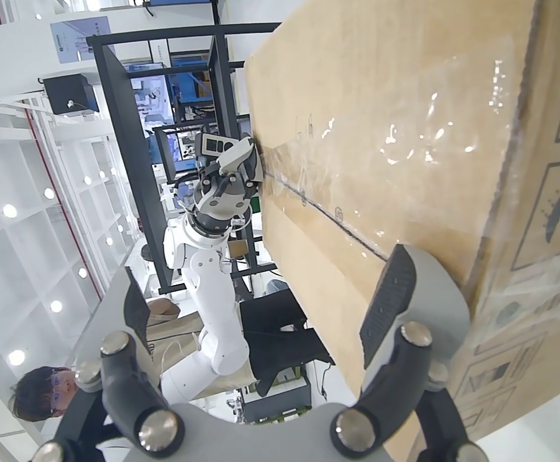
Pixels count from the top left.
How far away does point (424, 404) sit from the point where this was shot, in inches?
2.8
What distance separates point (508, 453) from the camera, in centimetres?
24.2
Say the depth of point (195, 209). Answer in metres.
0.377
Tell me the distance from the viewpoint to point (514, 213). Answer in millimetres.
70
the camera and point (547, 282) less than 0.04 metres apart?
no
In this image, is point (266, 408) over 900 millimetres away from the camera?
yes
